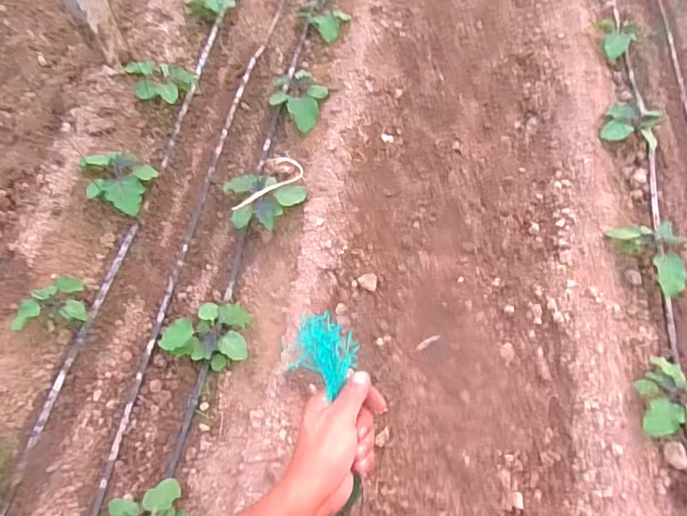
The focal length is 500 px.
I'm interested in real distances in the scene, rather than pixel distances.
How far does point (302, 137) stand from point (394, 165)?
38.3 cm

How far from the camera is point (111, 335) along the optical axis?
5.348ft

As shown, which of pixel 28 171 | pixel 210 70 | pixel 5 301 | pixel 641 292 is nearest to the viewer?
pixel 5 301

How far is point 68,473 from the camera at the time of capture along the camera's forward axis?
1437 millimetres

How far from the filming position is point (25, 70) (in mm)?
2171

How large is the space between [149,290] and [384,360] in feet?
2.767

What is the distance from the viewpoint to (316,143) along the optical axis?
6.299ft

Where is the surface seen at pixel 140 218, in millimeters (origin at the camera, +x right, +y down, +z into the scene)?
(-743, -144, 1826)

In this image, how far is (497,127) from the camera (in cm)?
206.4

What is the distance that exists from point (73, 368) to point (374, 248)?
105.4cm

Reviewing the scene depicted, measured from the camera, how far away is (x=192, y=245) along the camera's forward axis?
1.805m

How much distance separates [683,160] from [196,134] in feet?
6.679

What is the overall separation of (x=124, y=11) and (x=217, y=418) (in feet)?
6.595

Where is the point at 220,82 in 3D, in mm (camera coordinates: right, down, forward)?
(-541, -769, 2181)

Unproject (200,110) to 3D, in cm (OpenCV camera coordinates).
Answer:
(-60.6, -62.6, 210.6)

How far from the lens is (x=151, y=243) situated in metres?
1.807

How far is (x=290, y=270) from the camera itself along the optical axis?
1.656m

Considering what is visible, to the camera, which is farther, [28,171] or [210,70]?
[210,70]

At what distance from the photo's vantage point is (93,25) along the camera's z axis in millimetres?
1877

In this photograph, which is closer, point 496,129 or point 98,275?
point 98,275

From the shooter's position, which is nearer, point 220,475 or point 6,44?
point 220,475

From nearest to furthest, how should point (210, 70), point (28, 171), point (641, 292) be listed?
point (641, 292)
point (28, 171)
point (210, 70)

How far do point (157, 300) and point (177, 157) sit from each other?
2.020 feet
